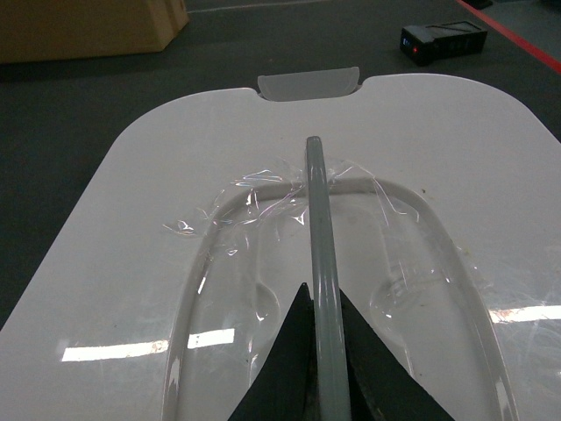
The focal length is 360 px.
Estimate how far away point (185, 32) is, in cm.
97.4
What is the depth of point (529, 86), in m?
0.576
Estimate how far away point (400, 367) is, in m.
0.067
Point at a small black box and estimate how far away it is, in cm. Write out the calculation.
Position in the image: (429, 43)
Opposite edges: (400, 47), (484, 39)
Apparent span = √((484 - 400)² + (47 - 39)²) = 84 px
Physical span ≈ 15.9 cm
Depth = focal length × physical span / apparent span = 360 × 15.9 / 84 = 68.1 cm
